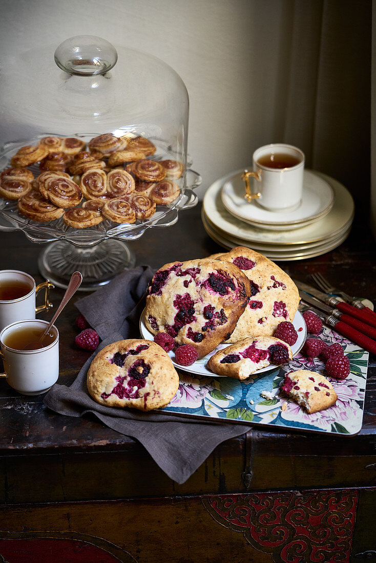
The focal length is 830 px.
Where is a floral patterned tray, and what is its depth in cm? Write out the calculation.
Location: (270, 410)
Edges: (162, 410), (364, 389)
Apparent span = sqrt((364 - 162)^2 + (410 - 389)^2) = 203 px
Real span ≈ 21.3 cm
Distance = focal length * real span / apparent span = 830 * 21.3 / 203 = 87.1 cm
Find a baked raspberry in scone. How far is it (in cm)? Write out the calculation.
Location: (196, 302)
Edges: (145, 315), (250, 288)
Apparent span = sqrt((250 - 145)^2 + (315 - 288)^2) = 108 px
Real span ≈ 11.8 cm
Distance = focal length * real span / apparent span = 830 * 11.8 / 108 = 90.7 cm
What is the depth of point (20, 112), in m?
1.009
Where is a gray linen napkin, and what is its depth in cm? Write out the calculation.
Location: (138, 425)
Edges: (89, 295), (187, 477)
Apparent span = sqrt((187 - 89)^2 + (477 - 295)^2) = 207 px
Real span ≈ 21.4 cm
Distance = focal length * real span / apparent span = 830 * 21.4 / 207 = 85.8 cm
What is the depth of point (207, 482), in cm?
87.2
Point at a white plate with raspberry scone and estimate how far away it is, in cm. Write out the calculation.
Location: (203, 362)
Edges: (142, 337), (304, 342)
Apparent span = sqrt((304 - 142)^2 + (342 - 337)^2) = 162 px
Real span ≈ 17.6 cm
Distance = focal length * real span / apparent span = 830 * 17.6 / 162 = 90.2 cm
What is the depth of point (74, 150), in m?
1.029
